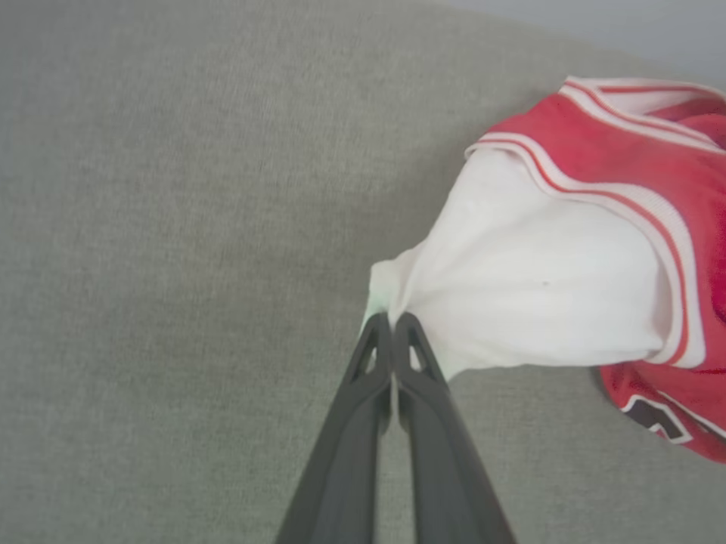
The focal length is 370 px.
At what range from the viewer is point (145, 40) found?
0.247m

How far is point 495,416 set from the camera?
0.672ft

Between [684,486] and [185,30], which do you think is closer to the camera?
[684,486]

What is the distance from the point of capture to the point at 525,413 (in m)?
0.206

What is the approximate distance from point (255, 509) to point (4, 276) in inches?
7.66

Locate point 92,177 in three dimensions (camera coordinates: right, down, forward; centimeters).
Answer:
(-16.6, -5.9, 23.7)

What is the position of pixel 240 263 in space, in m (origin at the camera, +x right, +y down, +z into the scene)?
(-0.071, -0.005, 0.225)

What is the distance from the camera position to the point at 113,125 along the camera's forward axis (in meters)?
0.244

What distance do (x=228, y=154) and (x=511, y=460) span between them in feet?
0.826

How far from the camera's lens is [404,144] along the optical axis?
25.1cm

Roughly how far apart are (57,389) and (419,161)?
0.809 feet

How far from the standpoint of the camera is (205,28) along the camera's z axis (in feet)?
0.848

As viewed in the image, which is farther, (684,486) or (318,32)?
(318,32)

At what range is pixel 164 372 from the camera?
0.684ft

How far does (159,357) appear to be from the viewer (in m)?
0.211

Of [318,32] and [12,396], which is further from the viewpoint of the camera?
[318,32]

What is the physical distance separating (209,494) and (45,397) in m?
0.101

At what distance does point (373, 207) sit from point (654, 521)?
0.252 metres

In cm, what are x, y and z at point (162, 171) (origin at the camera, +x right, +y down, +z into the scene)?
(-12.6, -6.4, 24.0)

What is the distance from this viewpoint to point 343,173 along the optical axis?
0.243 meters

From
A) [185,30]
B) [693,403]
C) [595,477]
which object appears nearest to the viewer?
[693,403]

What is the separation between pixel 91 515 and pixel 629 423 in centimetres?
29.6

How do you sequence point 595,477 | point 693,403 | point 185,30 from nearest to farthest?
point 693,403 < point 595,477 < point 185,30
